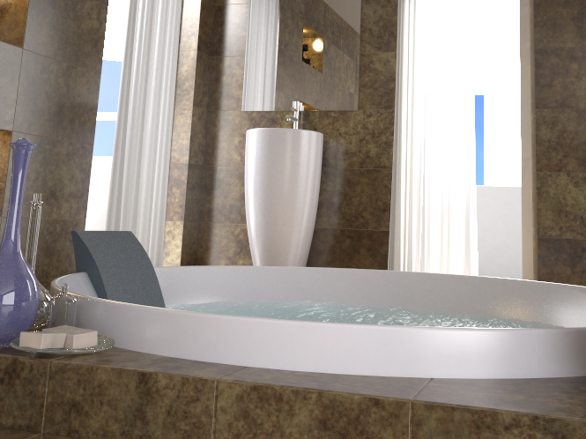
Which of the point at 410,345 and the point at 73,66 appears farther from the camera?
the point at 73,66

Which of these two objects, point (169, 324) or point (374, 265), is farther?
point (374, 265)

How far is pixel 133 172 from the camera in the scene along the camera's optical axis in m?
4.09

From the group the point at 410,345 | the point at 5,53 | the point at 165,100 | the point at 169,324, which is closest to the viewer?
the point at 410,345

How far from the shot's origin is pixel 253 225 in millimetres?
4416

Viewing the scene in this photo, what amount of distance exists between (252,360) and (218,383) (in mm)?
128

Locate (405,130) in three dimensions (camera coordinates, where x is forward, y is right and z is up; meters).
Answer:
(4.48, 0.67, 0.52)

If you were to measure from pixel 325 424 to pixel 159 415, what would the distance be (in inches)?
11.8

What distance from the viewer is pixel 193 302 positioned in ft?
9.37

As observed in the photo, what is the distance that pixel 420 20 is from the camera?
444cm

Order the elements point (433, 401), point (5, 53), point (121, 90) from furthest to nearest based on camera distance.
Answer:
point (121, 90)
point (5, 53)
point (433, 401)

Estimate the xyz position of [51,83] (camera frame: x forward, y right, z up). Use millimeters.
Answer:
(3478, -1102, 619)

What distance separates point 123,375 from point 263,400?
265mm

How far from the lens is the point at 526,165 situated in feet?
14.3

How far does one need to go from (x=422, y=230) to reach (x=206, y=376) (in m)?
3.16

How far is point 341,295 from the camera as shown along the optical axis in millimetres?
3110

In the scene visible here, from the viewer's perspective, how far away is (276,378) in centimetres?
139

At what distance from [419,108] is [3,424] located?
131 inches

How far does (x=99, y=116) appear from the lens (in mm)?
4878

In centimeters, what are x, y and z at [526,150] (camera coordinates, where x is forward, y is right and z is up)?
(437, 135, 39)

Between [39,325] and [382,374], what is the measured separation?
766mm

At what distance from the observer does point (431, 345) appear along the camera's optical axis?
1.44m
